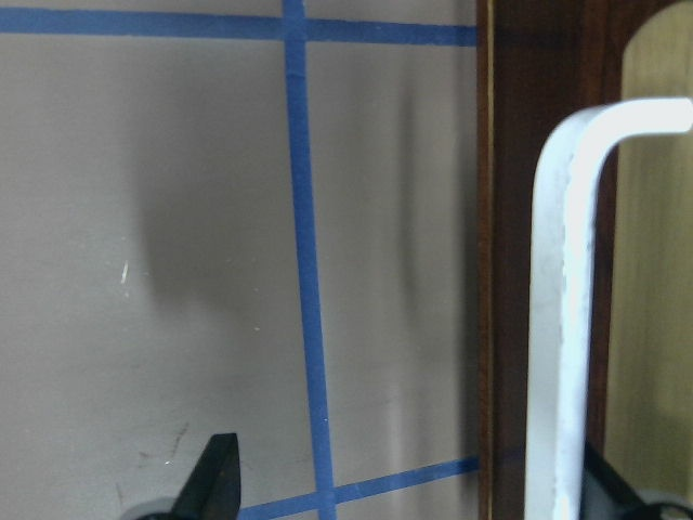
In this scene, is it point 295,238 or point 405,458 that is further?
point 405,458

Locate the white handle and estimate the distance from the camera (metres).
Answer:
(563, 304), 0.138 metres

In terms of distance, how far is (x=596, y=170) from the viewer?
0.140m

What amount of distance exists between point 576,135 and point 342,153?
0.128 metres

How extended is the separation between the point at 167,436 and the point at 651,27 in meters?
0.255

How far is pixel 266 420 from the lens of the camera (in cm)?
25.8

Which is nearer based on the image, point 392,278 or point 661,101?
point 661,101

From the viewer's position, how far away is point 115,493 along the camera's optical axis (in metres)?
0.241

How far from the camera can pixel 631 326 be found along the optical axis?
0.165 meters

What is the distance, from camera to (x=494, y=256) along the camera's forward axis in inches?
10.36

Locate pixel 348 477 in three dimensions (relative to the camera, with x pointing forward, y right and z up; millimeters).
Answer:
(277, -1, -119)

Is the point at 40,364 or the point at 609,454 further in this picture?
the point at 40,364

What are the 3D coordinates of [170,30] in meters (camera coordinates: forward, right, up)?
(0.218, -0.078, 0.100)

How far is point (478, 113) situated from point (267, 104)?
0.357 ft

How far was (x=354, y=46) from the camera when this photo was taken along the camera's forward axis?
243 mm

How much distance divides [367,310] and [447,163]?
89 mm

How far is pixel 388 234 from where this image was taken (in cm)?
26.2

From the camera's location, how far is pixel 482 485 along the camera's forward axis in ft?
0.981
